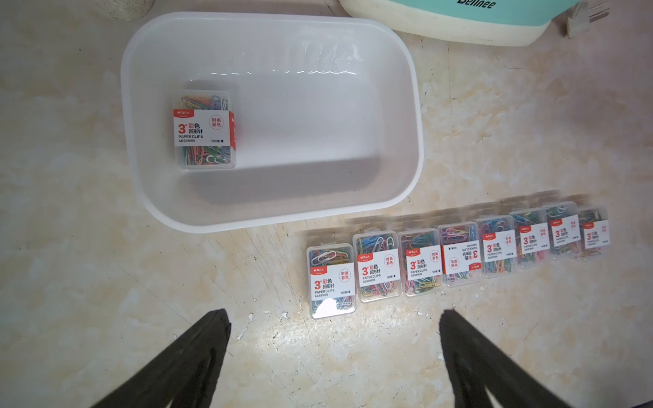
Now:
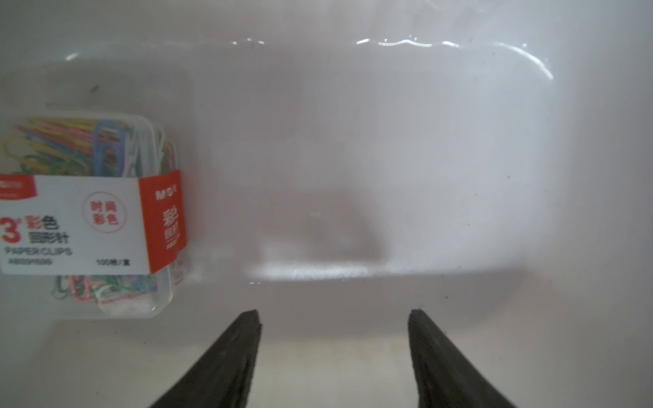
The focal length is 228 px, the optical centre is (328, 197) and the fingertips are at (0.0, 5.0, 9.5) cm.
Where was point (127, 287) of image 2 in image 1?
[218, 156]
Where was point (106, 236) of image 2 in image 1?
[216, 131]
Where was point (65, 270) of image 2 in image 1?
[199, 144]
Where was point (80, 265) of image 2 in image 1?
[205, 141]
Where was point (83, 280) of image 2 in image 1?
[202, 151]
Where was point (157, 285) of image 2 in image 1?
[230, 155]
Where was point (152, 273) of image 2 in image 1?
[230, 146]
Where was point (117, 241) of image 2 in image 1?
[220, 133]
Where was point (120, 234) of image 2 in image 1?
[221, 130]
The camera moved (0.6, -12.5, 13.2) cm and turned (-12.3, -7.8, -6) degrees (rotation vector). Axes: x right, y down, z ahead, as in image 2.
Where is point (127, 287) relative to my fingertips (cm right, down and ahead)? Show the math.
Match in image 1: (218, 156)
Lens distortion: small
Corrected for the turn = (218, 156) rotated by (12.3, 7.8, 6) degrees = (256, 96)
Parallax in y = 96 - 287 = -191 px
Pixels from centre = 96 - 197 = -101 px
Depth = (focal length * move down - pixels from centre * move ahead) / parallax = (228 * (-12.5) - (-101) * 13.2) / (-191) = (-2850 - (-1333.2)) / (-191) = -1516.8 / (-191) = 7.9 cm
Right of the camera = (x - centre x) * depth / focal length = (127 - 328) * 7.9 / 228 = -7.0 cm
Down from the camera = (y - centre y) * depth / focal length = (287 - 197) * 7.9 / 228 = 3.1 cm
Offset = (right, down, depth) - fingertips = (-7.0, 3.1, 7.9) - (0.0, 5.0, 9.5) = (-7.0, -1.9, -1.6) cm
Between the fingers? no
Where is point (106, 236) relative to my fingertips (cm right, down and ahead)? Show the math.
Match in image 1: (216, 131)
Lens distortion: small, but non-square pixels can throw off triangulation
Estimated depth: about 7.5 cm
Right of the camera = (x - centre x) * depth / focal length = (106 - 328) * 7.5 / 228 = -7.3 cm
Down from the camera = (y - centre y) * depth / focal length = (236 - 197) * 7.5 / 228 = 1.3 cm
Offset = (right, down, depth) - fingertips = (-7.3, 1.3, 7.5) - (0.0, 5.0, 9.5) = (-7.3, -3.7, -2.0) cm
Between the fingers? no
